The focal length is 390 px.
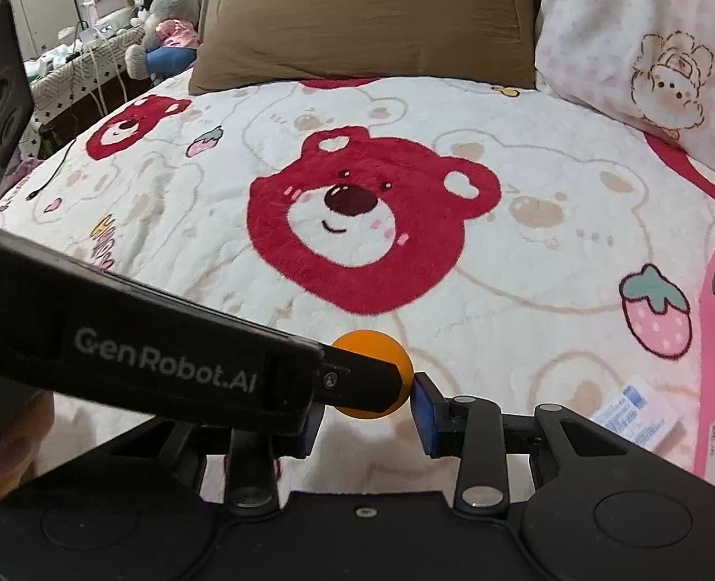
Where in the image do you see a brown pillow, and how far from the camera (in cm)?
(368, 9), 45.3 cm

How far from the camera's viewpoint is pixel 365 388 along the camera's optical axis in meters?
0.109

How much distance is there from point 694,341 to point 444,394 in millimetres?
186

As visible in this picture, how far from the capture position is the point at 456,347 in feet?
0.778

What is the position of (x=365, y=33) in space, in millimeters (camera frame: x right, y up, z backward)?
(9, 367, -473)

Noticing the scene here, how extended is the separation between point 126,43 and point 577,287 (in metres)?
1.427

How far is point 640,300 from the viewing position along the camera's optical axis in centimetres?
22.7

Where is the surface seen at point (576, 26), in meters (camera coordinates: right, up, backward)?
(0.257, 0.315, -0.331)

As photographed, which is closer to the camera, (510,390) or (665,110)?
(510,390)

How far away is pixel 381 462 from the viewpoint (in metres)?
0.195

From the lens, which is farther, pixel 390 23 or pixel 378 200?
pixel 390 23

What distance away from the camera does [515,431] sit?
0.082 m

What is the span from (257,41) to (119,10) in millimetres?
1099

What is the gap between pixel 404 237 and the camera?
0.307 meters

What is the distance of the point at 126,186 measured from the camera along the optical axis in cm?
45.7

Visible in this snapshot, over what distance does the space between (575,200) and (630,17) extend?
25.7cm

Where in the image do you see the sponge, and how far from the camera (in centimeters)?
(372, 343), 14.0 centimeters

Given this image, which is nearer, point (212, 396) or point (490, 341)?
point (212, 396)

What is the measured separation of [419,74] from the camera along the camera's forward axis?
47.8 centimetres
